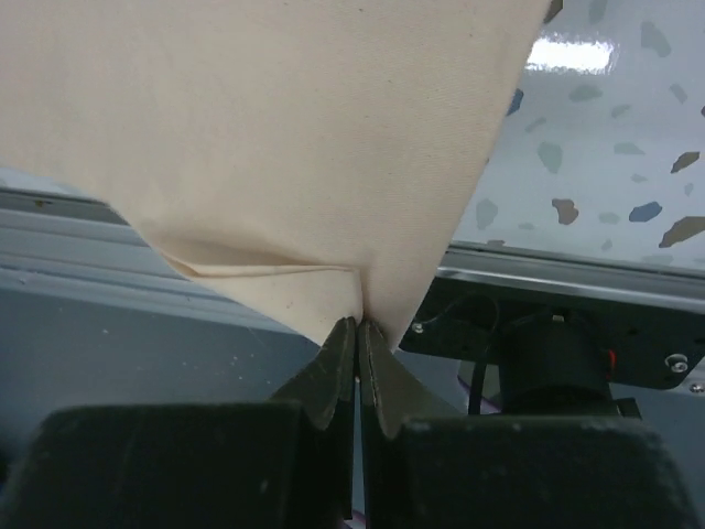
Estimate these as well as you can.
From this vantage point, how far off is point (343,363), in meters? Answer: 0.096 m.
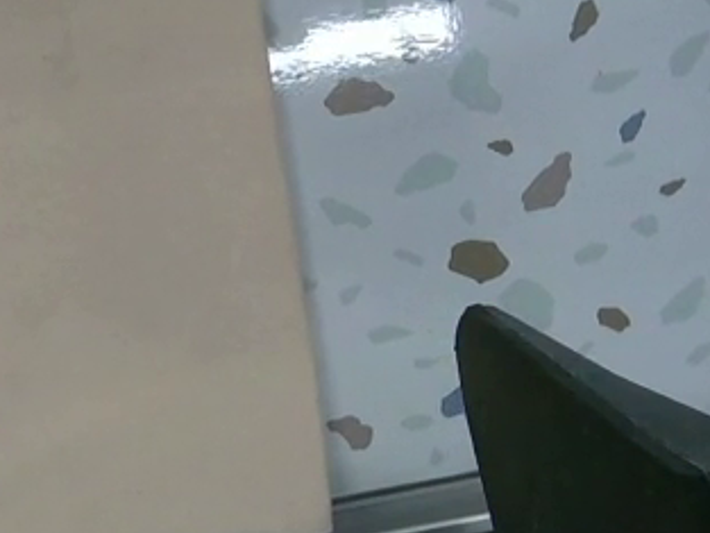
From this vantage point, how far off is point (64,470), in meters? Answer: 0.319 m.
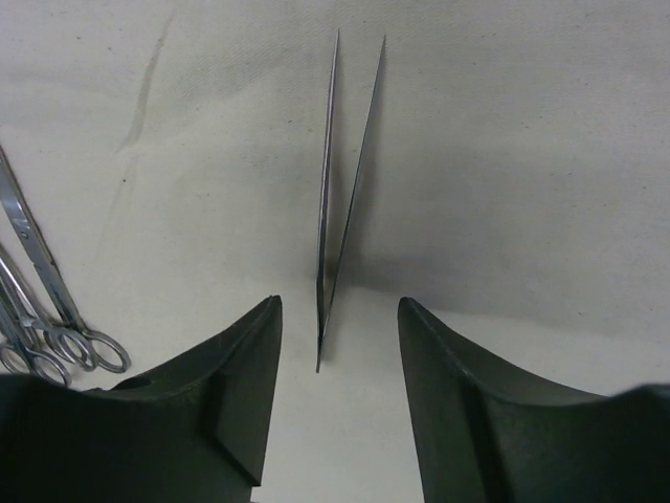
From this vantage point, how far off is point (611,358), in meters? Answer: 0.149 m.
